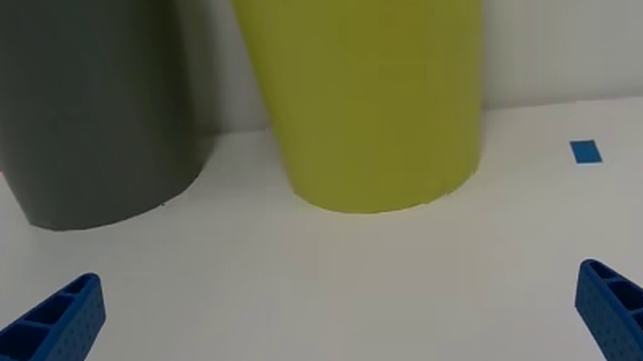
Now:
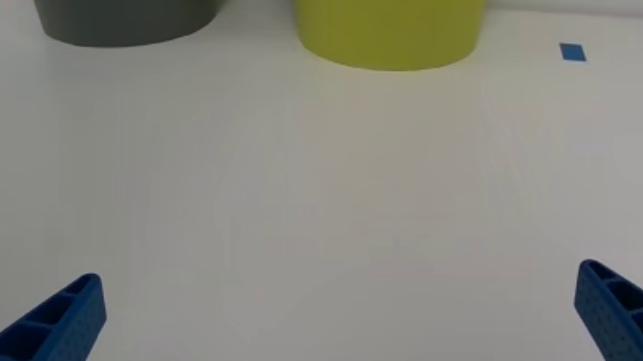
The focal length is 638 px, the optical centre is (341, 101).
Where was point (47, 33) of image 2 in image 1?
[31, 221]
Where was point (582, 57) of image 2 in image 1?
[595, 155]
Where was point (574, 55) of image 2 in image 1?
[586, 155]
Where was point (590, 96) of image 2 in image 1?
[611, 208]
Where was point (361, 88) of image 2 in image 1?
[358, 238]
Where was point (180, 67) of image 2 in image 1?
[164, 241]
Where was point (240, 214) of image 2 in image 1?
out of view
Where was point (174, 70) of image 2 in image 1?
[157, 246]
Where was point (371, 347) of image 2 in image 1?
out of view
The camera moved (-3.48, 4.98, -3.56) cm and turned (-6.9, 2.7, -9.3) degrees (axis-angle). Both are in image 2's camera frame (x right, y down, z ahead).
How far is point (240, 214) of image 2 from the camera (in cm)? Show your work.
Same point in image 1: out of view, so can't triangulate
Depth ≈ 33.4 cm
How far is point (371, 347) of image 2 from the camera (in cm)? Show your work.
Same point in image 1: out of view, so can't triangulate
Depth ≈ 25.8 cm
